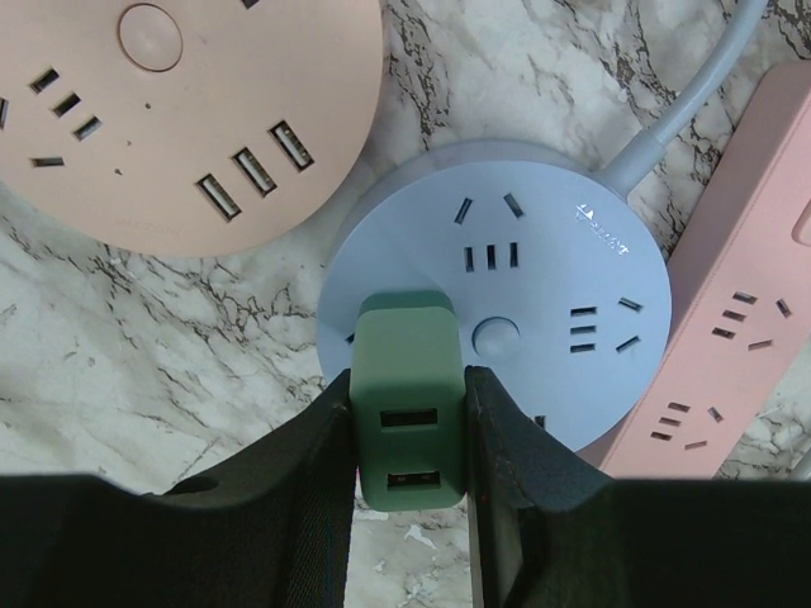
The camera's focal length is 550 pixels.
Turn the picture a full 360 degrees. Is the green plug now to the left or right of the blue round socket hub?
left

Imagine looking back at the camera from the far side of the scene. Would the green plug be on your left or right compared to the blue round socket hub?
right

